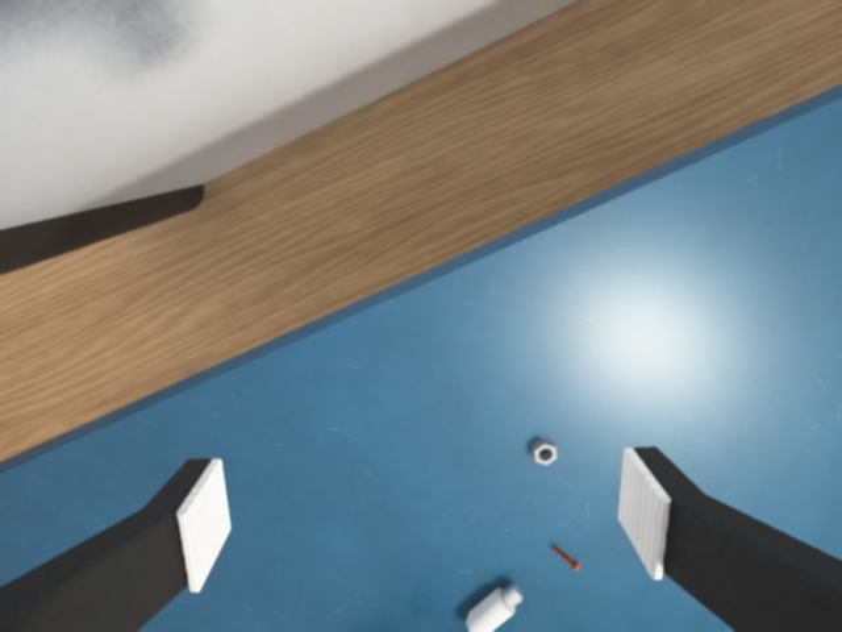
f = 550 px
Q1. Left/right offset of the plug with respect to the end effector? Measure in centimetres. Answer in JSON. Positive means right.
A1. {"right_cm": 6.1}

Q2. How should I move — left/right, up/down — so the gripper aims at the bolt? Measure in centimetres. Answer in JSON. Use signs: + is right and down.
A2. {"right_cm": 12.1, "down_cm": 23.3}

Q3. Shift needed to aim at the spot at pixel column 44, row 78, excluding any forward motion? Measure in centimetres. Answer in JSON. Count right and down as positive.
A3. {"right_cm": -15.2, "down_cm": -11.0}

Q4. In which lateral direction, left or right, does the nut sit relative to the gripper? Answer in JSON.
A4. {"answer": "right"}

Q5. What's the along-axis gap between the gripper tips and the bolt? Measure in centimetres. Answer in JSON.
A5. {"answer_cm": 25.4}

